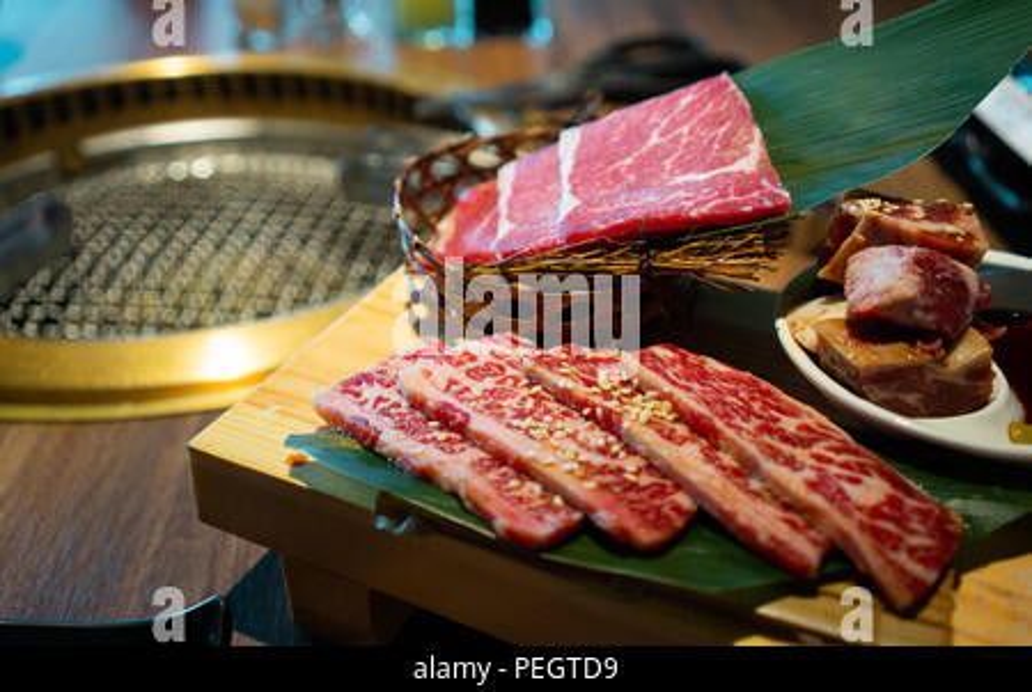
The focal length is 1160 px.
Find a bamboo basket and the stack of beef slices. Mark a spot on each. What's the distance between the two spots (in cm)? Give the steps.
Bamboo basket: at (592, 260), depth: about 40.5 cm
Stack of beef slices: at (907, 305), depth: about 37.2 cm
Gap in the image plane: about 10.0 cm
Depth gap = 40.5 - 37.2 = 3.3 cm
Straight-line distance = sqrt(gap in the image plane^2 + depth gap^2) = sqrt(10.0^2 + 3.3^2) = 10.5 cm
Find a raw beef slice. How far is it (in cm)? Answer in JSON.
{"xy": [629, 179], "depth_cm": 44.1}
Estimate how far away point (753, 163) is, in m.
0.425
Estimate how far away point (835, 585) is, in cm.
34.7
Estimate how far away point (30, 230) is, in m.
0.576
